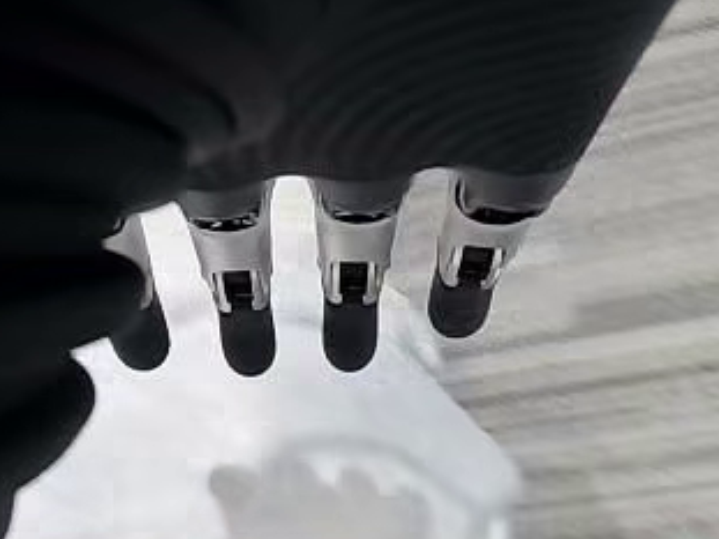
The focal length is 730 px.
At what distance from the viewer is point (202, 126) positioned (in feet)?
0.23

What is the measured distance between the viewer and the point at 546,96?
0.298 feet

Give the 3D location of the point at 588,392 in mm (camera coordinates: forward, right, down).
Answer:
(636, 196, 106)

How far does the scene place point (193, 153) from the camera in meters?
0.08

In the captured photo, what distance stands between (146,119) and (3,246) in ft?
0.05

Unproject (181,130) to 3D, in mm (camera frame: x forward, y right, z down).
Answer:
(68, -16, -12)

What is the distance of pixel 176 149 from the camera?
0.226ft

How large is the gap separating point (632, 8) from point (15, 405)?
70 millimetres

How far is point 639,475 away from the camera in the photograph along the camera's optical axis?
0.62m

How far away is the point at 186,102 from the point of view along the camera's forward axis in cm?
6.5

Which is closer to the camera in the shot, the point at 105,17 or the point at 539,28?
the point at 105,17

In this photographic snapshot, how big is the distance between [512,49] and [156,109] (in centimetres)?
3.9

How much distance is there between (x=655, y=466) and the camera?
0.62 metres

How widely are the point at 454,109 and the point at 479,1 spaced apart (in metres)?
0.02

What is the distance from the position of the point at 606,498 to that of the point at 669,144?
31.2 cm

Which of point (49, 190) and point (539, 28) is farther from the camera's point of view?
point (539, 28)

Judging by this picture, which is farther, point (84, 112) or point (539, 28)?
point (539, 28)

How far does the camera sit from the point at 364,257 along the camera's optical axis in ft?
0.52

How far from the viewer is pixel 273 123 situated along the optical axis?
8.3 cm

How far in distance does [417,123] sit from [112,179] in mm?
42

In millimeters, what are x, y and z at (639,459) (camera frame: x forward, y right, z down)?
(621, 235, 161)
